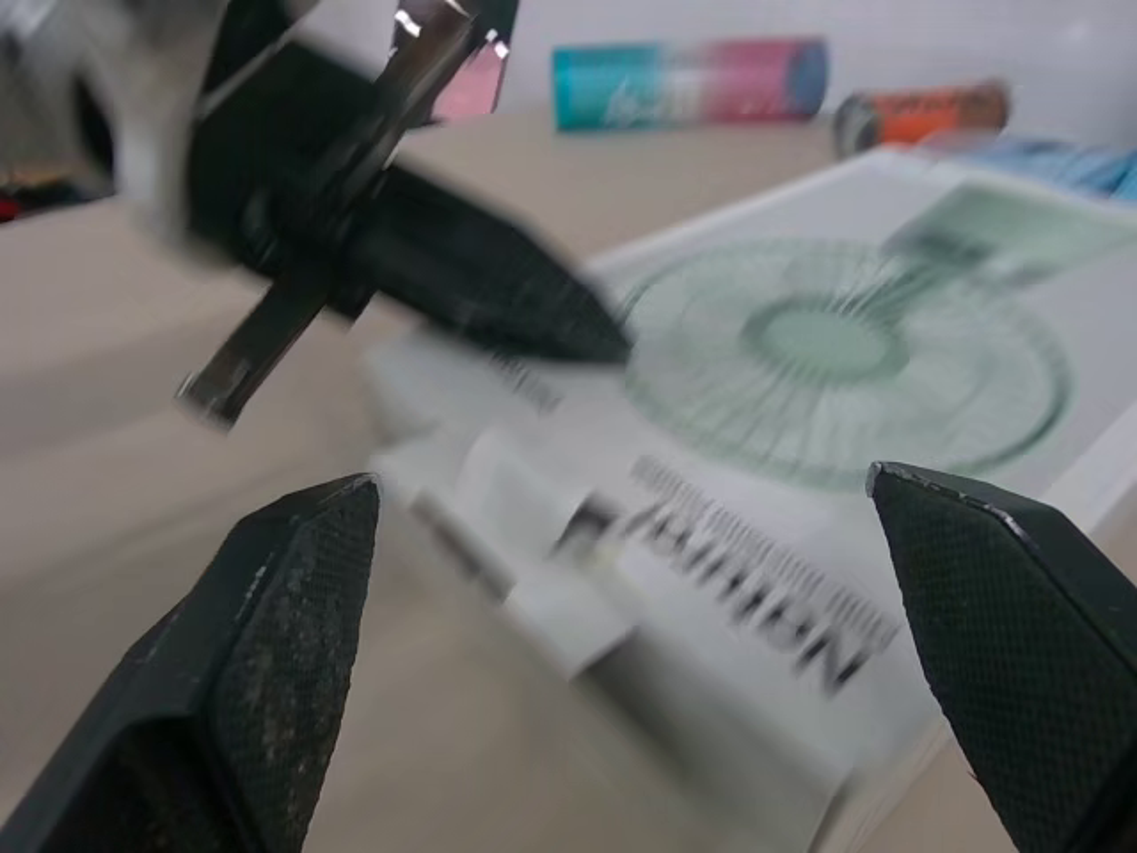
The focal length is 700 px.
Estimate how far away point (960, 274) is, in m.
0.21
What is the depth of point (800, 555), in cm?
13.1
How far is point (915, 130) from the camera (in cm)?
51.6
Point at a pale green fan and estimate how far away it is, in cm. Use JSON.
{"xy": [800, 359], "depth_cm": 18.1}
